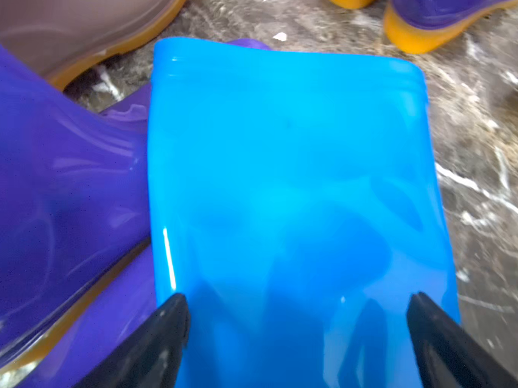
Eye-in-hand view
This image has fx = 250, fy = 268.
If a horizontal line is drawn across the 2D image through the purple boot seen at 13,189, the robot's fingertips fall below it.
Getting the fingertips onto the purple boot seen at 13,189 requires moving 89 millimetres left, 45 millimetres up and 4 millimetres forward.
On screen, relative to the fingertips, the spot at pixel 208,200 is higher.
